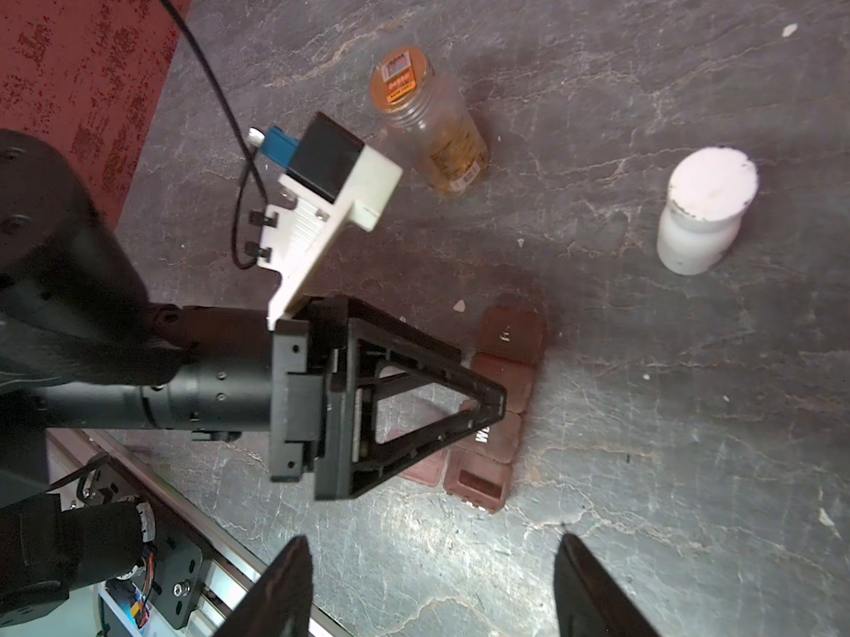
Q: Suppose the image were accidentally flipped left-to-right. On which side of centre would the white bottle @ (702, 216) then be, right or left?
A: left
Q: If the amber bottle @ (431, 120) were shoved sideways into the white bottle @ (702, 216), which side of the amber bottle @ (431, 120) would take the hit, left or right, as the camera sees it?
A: right
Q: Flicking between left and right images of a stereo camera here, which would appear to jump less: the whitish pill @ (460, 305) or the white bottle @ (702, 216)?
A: the whitish pill
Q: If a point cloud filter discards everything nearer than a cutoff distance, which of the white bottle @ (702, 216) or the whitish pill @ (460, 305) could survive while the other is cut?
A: the whitish pill
